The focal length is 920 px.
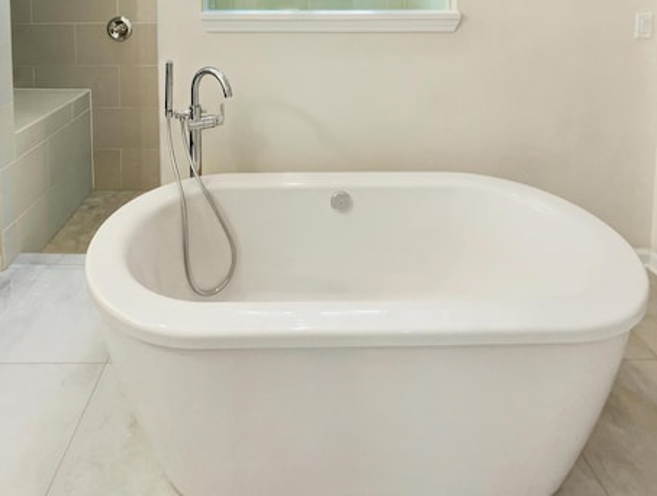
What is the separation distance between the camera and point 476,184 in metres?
3.31

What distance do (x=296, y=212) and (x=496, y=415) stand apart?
1.44 meters

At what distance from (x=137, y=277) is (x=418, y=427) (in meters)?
0.90

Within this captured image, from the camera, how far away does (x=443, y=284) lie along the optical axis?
3324 millimetres

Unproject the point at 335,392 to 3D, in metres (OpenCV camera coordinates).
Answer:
(0.02, 0.31, 1.99)

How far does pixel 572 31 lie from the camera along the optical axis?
12.0ft

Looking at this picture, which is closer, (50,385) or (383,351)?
(383,351)

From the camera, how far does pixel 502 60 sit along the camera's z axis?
366 centimetres

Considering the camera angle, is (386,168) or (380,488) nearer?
(380,488)

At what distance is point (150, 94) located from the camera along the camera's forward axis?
532 cm

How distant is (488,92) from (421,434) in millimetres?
1978

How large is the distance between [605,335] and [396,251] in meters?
1.43

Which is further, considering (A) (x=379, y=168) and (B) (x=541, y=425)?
(A) (x=379, y=168)

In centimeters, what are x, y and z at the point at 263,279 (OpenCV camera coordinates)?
(-24, 11, 335)

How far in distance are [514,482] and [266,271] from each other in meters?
1.43

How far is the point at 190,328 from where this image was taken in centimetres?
190

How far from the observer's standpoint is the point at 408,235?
3.34 m

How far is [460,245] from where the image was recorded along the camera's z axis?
330 cm

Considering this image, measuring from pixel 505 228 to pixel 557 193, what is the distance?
0.74 metres

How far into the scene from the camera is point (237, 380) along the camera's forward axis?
1.95 m

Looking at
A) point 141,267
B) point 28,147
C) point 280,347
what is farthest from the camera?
point 28,147

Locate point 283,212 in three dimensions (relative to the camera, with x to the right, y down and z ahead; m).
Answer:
(-0.16, -0.13, 3.30)

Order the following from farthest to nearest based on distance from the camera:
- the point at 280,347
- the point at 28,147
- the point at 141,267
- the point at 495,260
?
the point at 28,147 → the point at 495,260 → the point at 141,267 → the point at 280,347
